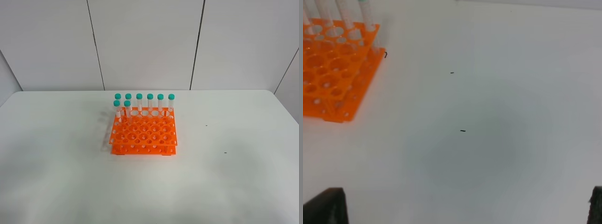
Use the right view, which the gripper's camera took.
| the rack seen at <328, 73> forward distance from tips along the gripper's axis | 37.3cm |
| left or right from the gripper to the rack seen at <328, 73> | Left |
